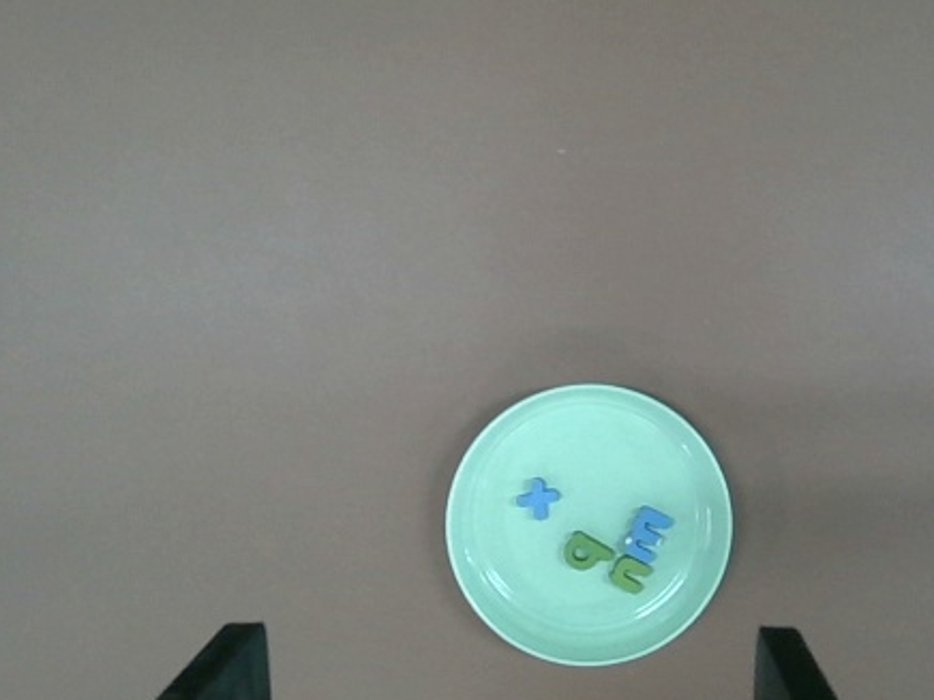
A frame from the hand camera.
Aligning the TCP with the green plate at 493,587 requires a shift to the left.
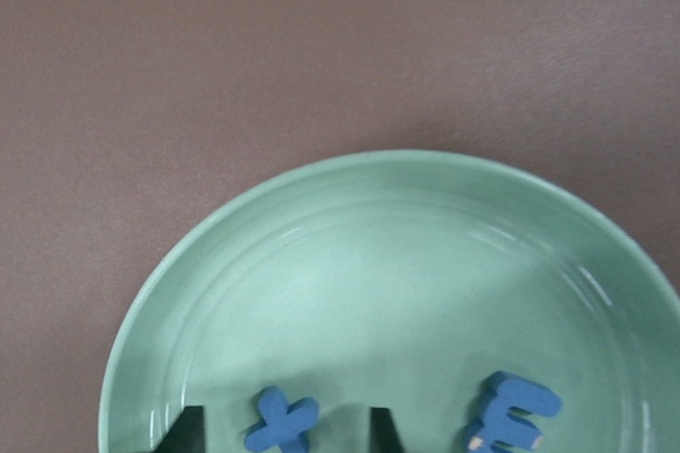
Aligning the TCP with the pale mint-green round plate at 403,224 requires a shift to the right.
